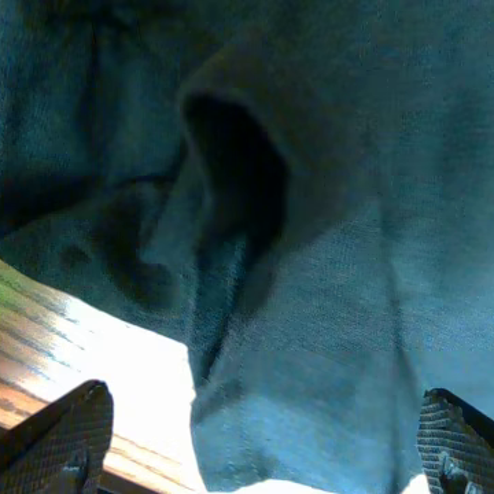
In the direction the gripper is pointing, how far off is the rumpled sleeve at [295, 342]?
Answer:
34mm.
